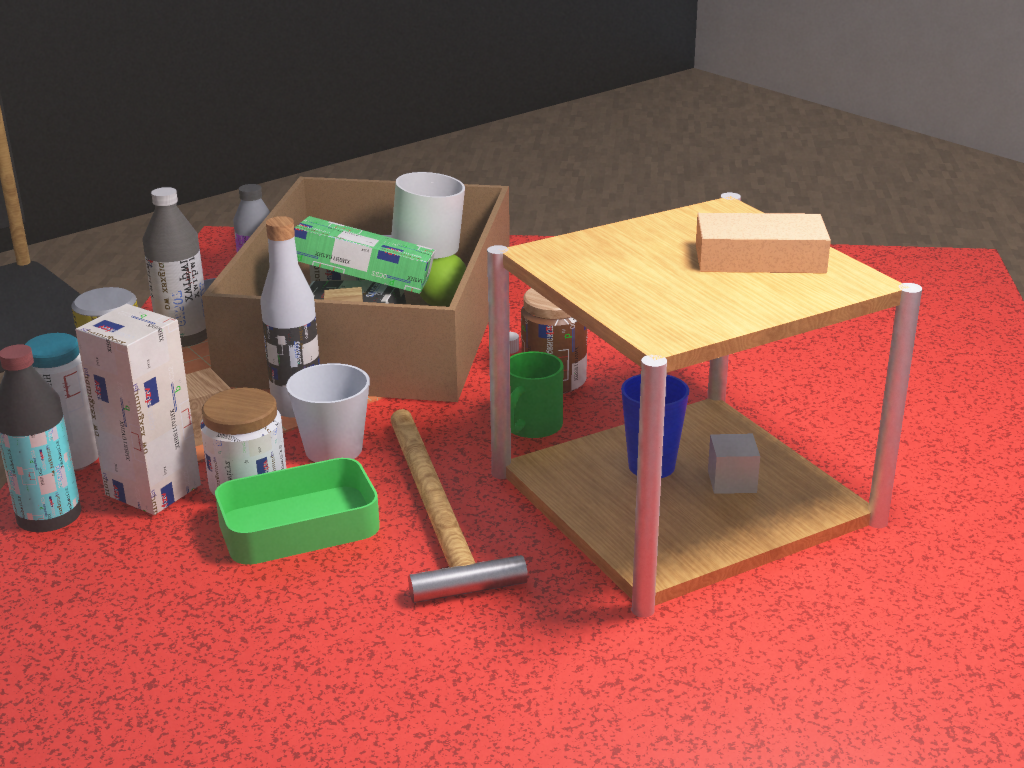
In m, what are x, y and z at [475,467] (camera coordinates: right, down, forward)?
(-0.040, 0.091, 1.500)

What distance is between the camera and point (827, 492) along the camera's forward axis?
55.98 inches

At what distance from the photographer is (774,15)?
17.597 feet

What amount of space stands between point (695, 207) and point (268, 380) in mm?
553

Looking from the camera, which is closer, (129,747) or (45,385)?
(129,747)

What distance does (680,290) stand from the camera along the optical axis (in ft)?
4.178

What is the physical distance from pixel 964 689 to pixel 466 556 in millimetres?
462

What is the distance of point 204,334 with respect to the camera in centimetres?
176.5

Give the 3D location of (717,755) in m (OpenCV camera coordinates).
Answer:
(0.166, 0.301, 1.114)

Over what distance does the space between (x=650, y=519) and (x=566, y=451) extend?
0.291m

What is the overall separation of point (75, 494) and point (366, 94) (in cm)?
353.5

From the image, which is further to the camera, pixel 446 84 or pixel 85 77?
pixel 446 84

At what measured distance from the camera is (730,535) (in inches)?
53.40

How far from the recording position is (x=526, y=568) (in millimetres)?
1302

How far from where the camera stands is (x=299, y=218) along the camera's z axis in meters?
1.935

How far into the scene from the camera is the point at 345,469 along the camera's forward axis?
4.765 ft
